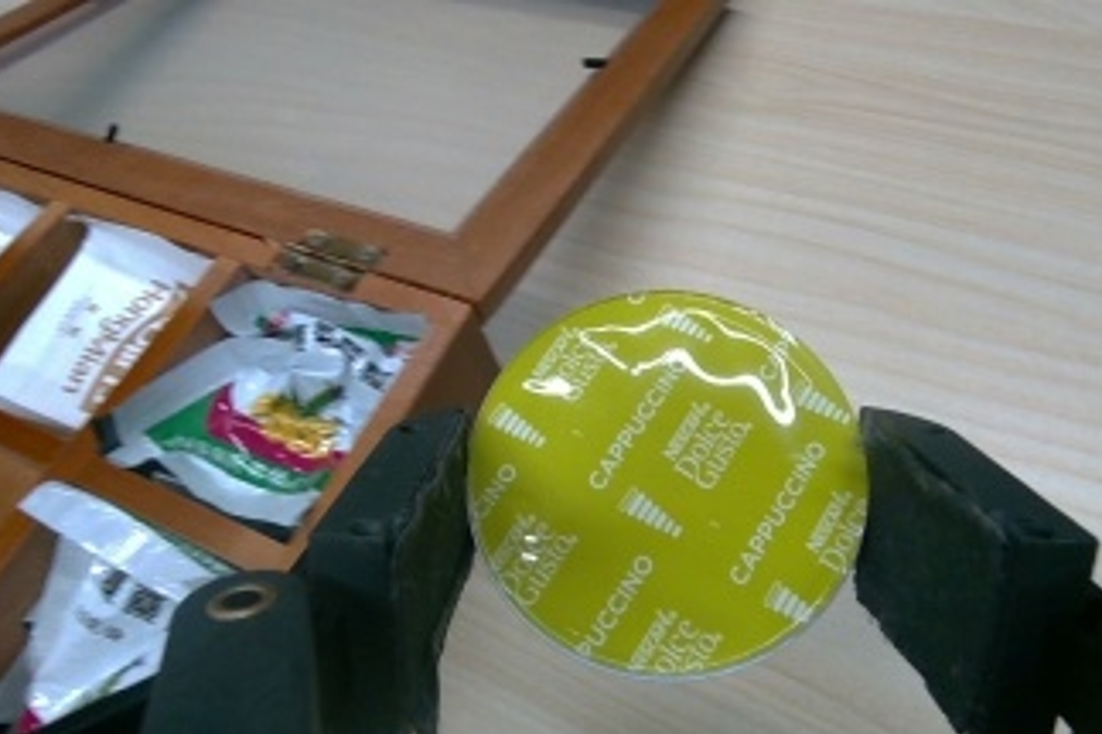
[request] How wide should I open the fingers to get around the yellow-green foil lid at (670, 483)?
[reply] About 4.7 centimetres across.
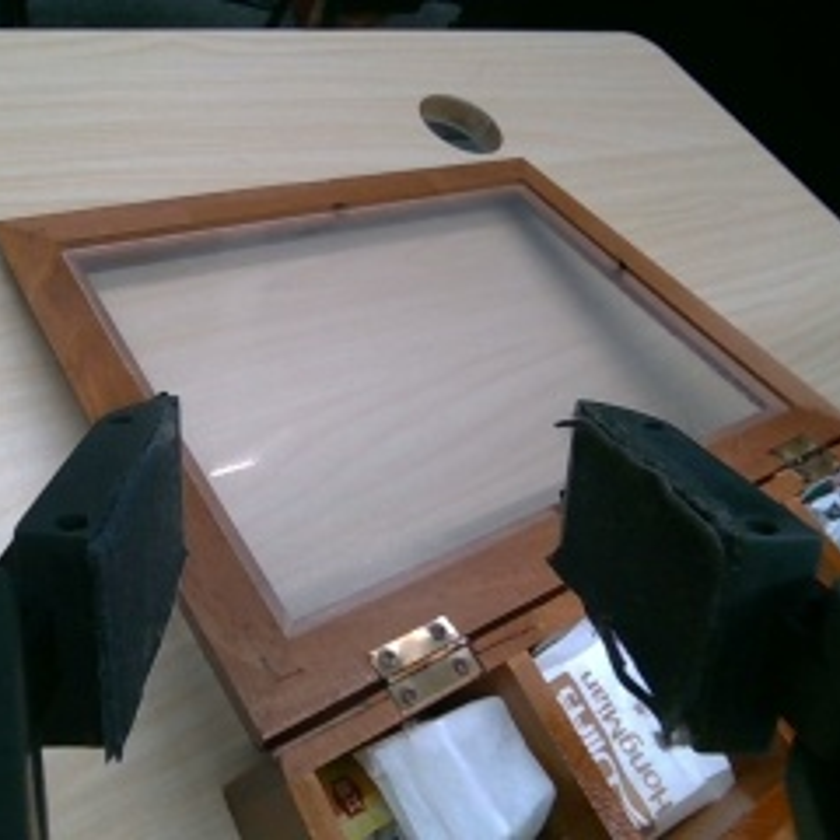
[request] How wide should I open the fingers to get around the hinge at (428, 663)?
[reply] About 1.6 centimetres across.
